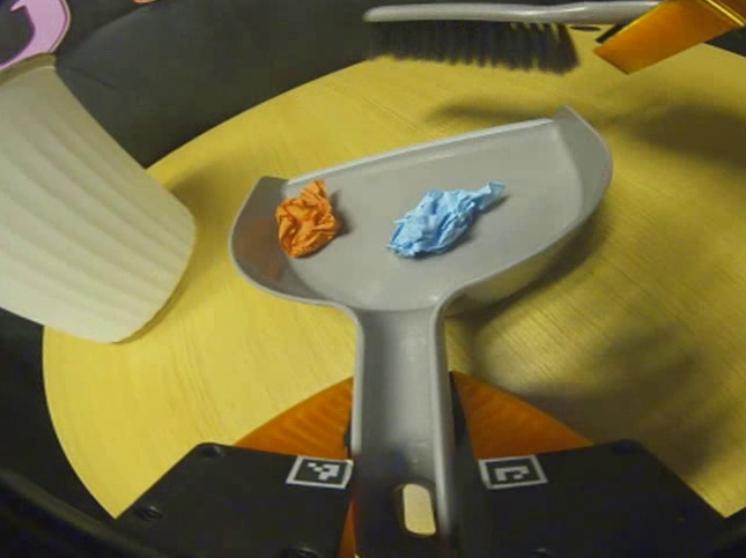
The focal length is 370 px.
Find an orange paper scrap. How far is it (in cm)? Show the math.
Position in the image: (307, 216)
Opposite edges: (277, 230), (332, 210)
Span in pixels = √((332 - 277)² + (230 - 210)²) = 59 px
True span ≈ 3.8 cm
Distance from the camera = focal length · true span / span in pixels = 370 · 3.8 / 59 = 23.8 cm
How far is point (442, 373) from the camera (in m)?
0.109
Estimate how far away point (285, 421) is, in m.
0.096
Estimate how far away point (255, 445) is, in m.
0.080
